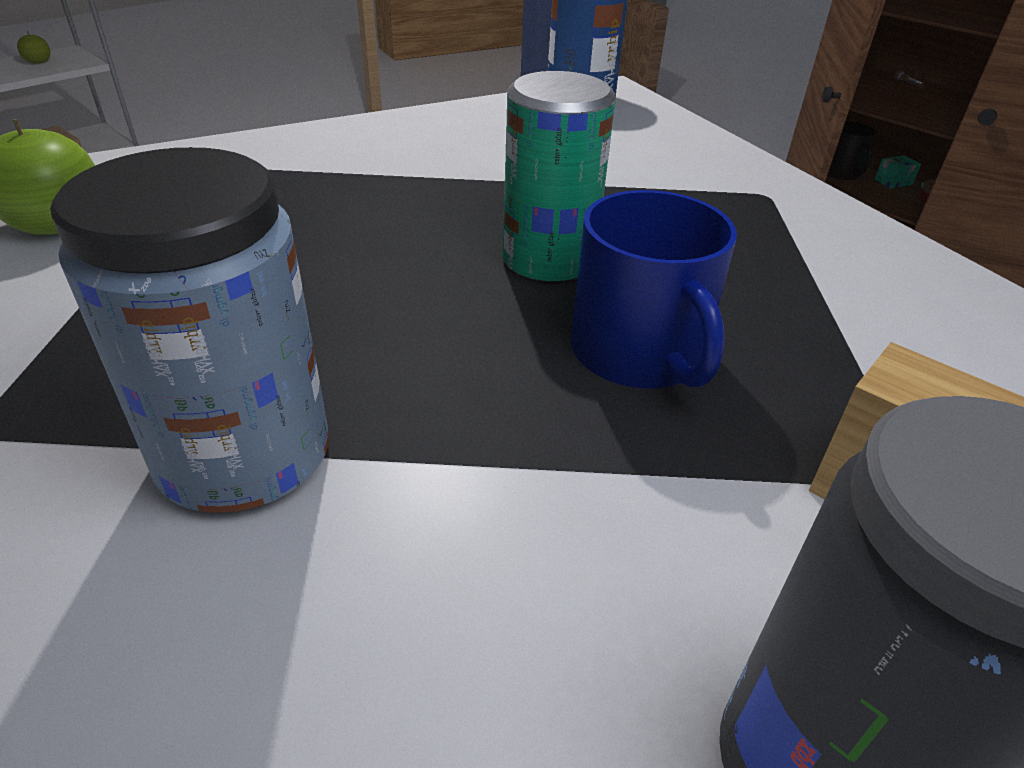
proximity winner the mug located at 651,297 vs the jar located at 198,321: the jar
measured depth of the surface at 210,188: 10.6in
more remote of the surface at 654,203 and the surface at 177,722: the surface at 654,203
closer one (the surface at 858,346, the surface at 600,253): the surface at 600,253
